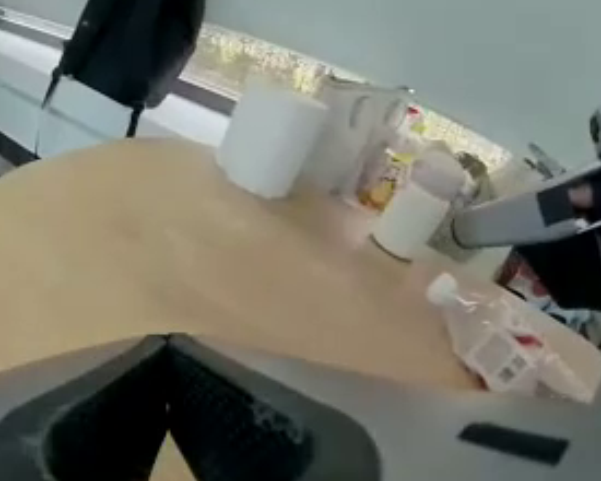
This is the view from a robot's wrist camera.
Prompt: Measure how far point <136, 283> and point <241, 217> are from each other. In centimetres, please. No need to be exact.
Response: 16

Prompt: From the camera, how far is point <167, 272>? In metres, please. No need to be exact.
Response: 0.24

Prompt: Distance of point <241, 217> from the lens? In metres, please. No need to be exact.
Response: 0.36

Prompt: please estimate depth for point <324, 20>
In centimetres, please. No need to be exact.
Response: 71

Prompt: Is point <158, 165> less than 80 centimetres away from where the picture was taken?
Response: yes

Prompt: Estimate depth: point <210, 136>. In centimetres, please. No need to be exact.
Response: 72

